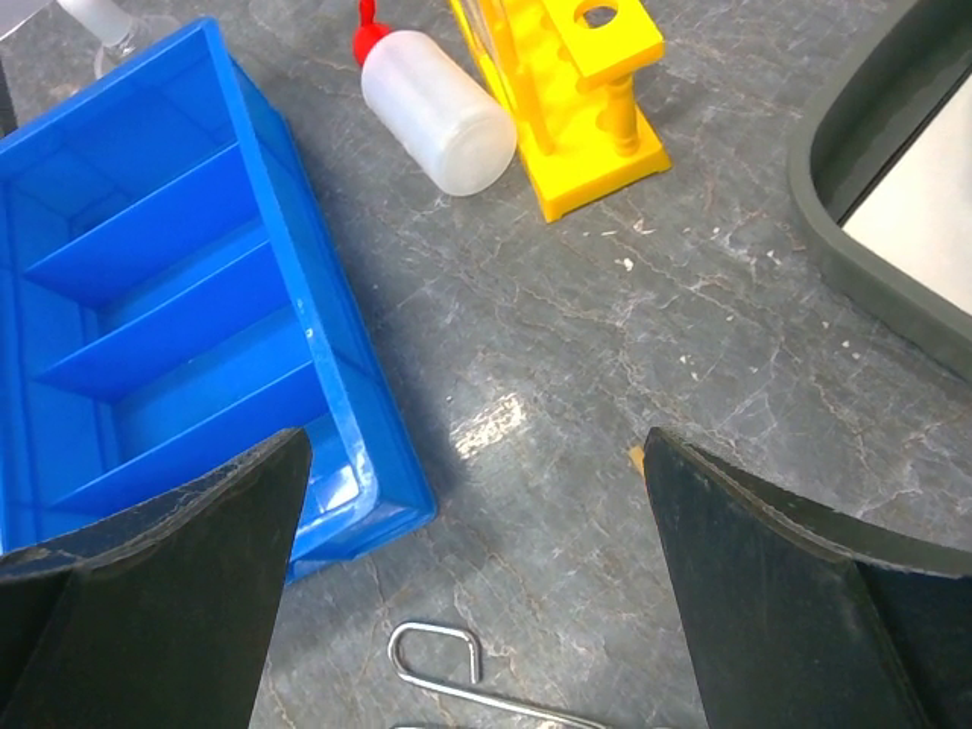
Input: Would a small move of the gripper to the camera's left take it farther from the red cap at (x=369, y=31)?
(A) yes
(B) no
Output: (B) no
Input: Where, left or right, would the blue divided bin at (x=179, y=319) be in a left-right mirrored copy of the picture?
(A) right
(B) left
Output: (A) right
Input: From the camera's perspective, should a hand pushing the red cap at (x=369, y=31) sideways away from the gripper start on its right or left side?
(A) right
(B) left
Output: (A) right
